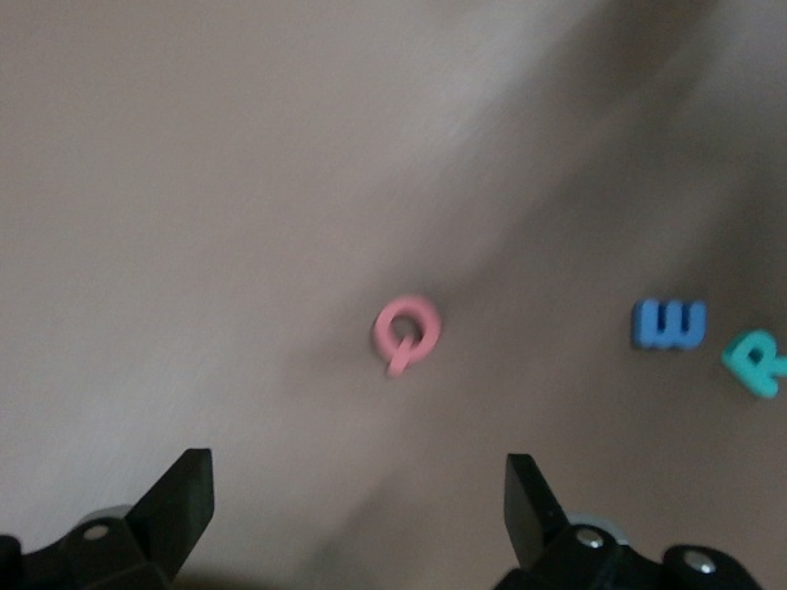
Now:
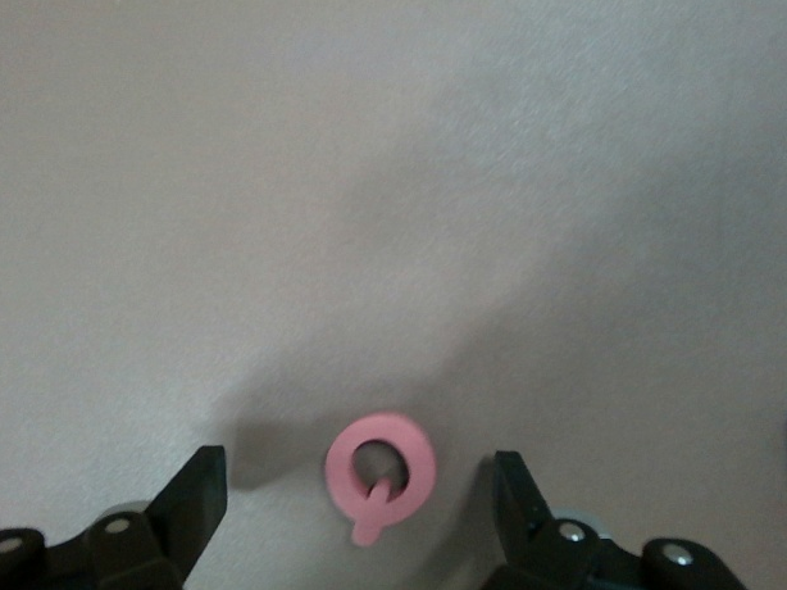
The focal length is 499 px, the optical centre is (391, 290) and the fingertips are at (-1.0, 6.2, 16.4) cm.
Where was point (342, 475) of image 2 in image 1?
[384, 333]
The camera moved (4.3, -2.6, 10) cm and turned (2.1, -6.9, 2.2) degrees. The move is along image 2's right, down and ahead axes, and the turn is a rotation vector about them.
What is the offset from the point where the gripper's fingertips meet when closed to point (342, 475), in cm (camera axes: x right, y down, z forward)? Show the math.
Match in image 1: (384, 333)
Lens distortion: small
Corrected for the turn = (384, 333) rotated by (-2.1, 6.9, -2.2) degrees = (446, 351)
Shift in y = 351 - 475 = -124 px
Pixels from centre = 351 - 290 = 61 px
Depth = (focal length · move down - pixels from centre · move ahead) / shift = (499 · (-2.6) - 61 · 10) / (-124) = (-1297.4 - 610) / (-124) = -1907.4 / (-124) = 15.4 cm
Right of the camera = (x - centre x) · depth / focal length = (342 - 391) · 15.4 / 499 = -1.5 cm
Down from the camera = (y - centre y) · depth / focal length = (475 - 290) · 15.4 / 499 = 5.7 cm
From the fingertips = (right, down, depth) - fingertips = (-1.5, 5.7, 15.4) - (-1.0, 6.2, 16.4) = (-0.5, -0.5, -1.0) cm
Between the fingers? yes
